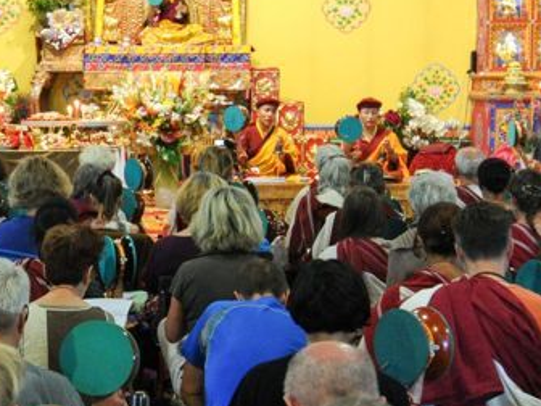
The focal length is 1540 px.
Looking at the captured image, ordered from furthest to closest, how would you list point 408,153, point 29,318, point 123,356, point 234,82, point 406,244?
1. point 234,82
2. point 408,153
3. point 406,244
4. point 29,318
5. point 123,356

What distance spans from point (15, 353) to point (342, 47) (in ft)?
48.6

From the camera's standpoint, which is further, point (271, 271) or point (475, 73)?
point (475, 73)

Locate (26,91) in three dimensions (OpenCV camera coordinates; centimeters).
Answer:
(-284, -131, 1784)

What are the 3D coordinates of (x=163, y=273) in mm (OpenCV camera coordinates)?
(-505, 330, 7247)

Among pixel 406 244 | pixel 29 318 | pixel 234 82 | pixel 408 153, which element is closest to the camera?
pixel 29 318

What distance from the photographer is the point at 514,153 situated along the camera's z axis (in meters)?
12.8

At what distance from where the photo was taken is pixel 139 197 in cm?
1137

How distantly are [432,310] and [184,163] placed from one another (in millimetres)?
8442

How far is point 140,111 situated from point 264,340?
26.5 ft

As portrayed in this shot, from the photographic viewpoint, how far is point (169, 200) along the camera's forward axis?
12959 mm

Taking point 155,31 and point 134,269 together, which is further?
point 155,31

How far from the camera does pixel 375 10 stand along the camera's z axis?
17.9 m

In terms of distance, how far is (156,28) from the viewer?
17381 millimetres

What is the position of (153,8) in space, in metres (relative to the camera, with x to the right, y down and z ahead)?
(-1.32, -2.20, 17.44)

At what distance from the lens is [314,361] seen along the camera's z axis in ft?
10.9

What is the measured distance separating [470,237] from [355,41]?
43.2 ft

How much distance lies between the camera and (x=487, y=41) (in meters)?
17.3

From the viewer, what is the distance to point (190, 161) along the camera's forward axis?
13.0 metres

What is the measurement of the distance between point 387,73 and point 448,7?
102 cm

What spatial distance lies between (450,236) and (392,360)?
4.52 ft

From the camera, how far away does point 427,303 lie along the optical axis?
494 cm

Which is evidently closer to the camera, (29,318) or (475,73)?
(29,318)
